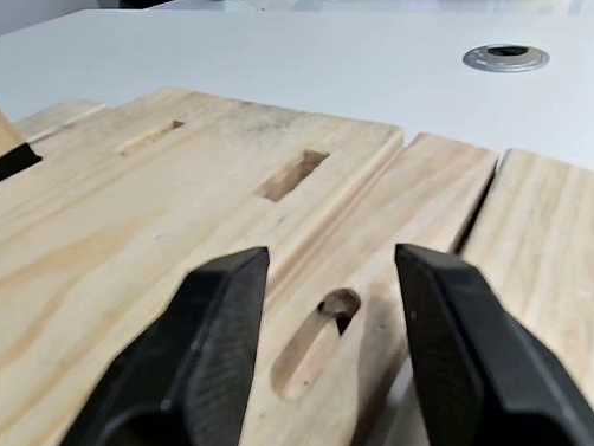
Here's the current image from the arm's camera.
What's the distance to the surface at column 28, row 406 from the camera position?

8.7 cm.

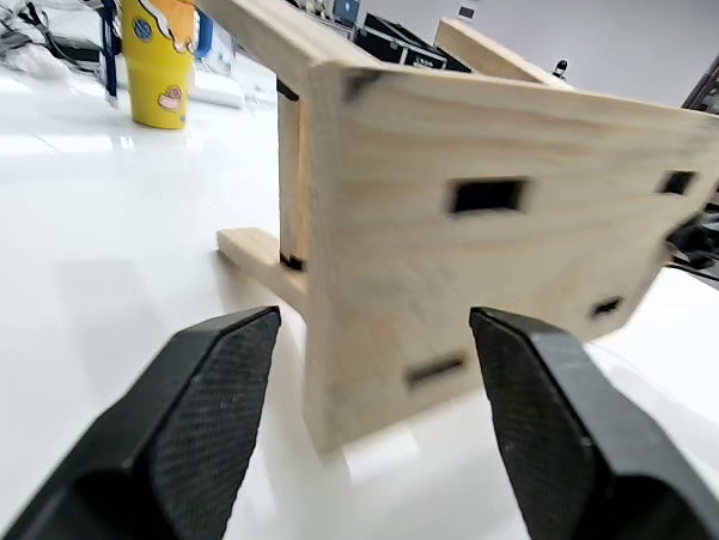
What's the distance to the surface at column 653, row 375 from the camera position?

37.5 cm.

